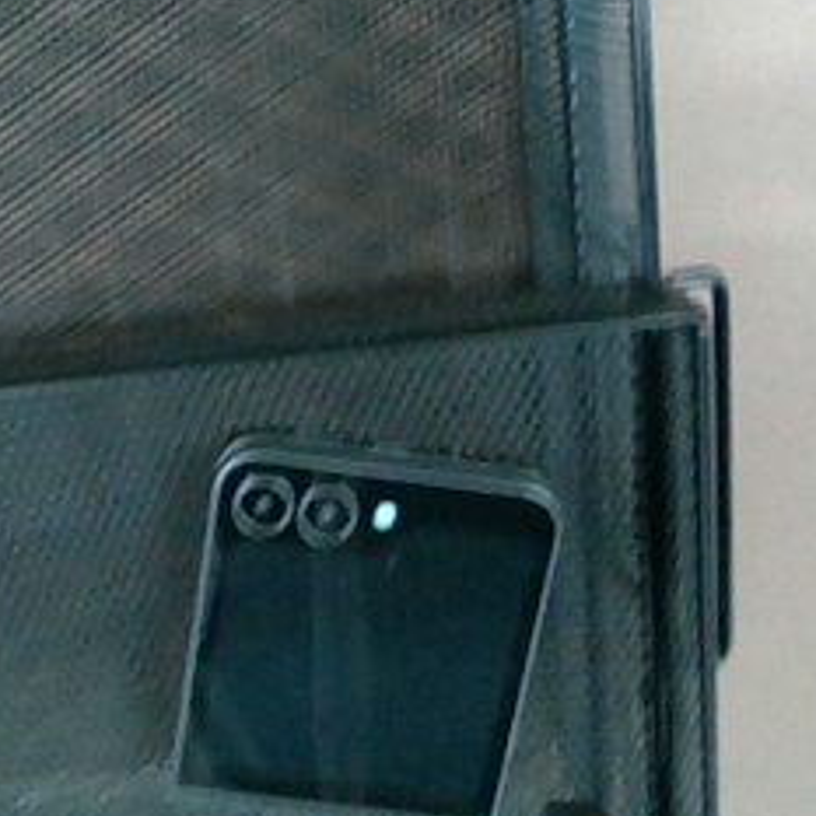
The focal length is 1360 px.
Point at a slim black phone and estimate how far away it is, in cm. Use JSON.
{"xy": [372, 583], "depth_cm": 28.0}
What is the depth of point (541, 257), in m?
0.399
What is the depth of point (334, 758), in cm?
29.2
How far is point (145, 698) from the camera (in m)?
0.437
